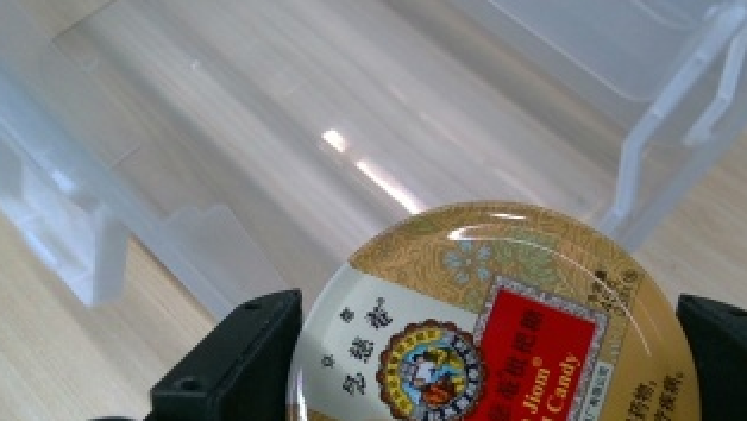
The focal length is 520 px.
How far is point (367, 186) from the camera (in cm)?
26.5
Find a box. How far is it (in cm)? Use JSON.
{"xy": [234, 129], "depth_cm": 27.5}
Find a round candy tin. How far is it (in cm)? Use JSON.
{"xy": [493, 400], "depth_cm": 7.3}
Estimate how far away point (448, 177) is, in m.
0.268
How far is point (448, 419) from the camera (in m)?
0.072
